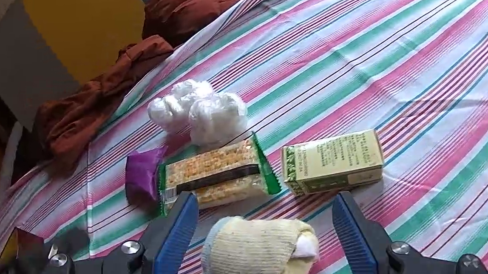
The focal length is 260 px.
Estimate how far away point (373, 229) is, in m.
0.086
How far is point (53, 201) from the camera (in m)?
0.306
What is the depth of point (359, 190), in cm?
18.6
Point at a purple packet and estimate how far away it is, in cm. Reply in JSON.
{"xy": [141, 175], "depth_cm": 23.9}
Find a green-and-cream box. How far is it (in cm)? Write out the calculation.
Pixel: (332, 166)
Edges: (282, 175), (382, 154)
Span in pixels = sqrt((382 - 282)**2 + (175 - 154)**2) = 102 px
Real span ~ 7.2 cm
Depth = focal length * real span / span in pixels = 260 * 7.2 / 102 = 18.4 cm
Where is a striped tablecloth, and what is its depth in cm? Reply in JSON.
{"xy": [440, 83], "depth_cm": 20.7}
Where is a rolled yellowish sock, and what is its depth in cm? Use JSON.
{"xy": [257, 258], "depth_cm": 14.4}
